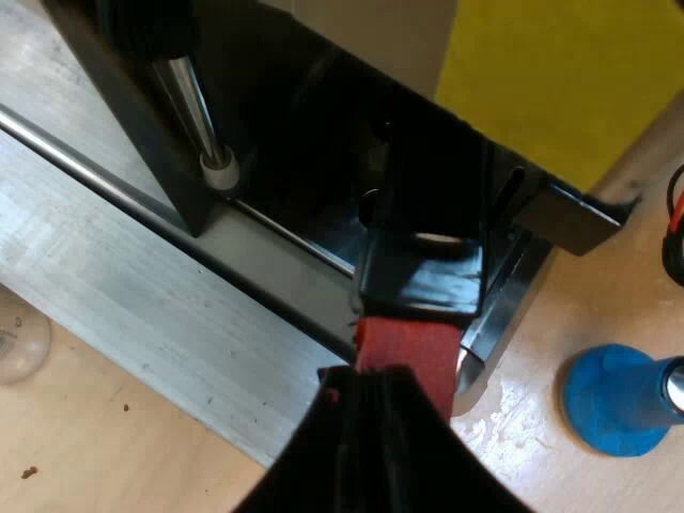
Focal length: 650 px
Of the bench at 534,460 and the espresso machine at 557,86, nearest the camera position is the espresso machine.
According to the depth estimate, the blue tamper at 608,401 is 283mm from the camera.
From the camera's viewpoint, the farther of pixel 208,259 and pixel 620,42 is pixel 208,259.
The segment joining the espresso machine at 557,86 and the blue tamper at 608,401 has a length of 238mm.
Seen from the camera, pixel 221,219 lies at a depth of 263mm.
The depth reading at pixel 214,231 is 263mm.
